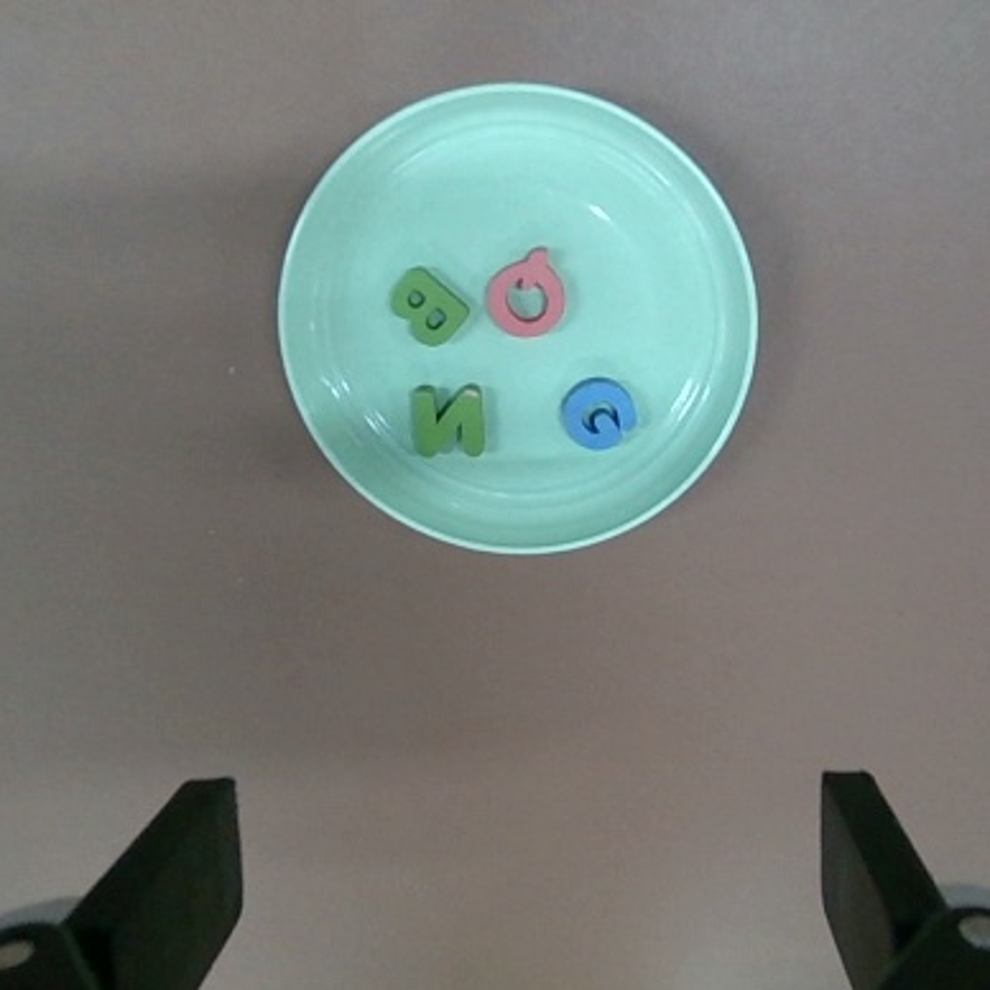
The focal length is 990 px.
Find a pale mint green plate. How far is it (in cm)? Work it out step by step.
Pixel: (483, 174)
Endpoints: (281, 318), (756, 318)
Apparent size = 756 − 281 = 475 px
Actual size ≈ 19.7 cm
Distance from the camera = focal length × actual size ÷ apparent size = 990 × 19.7 ÷ 475 = 41.1 cm
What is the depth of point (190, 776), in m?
0.508
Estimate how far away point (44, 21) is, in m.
0.395
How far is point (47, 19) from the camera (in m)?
0.395
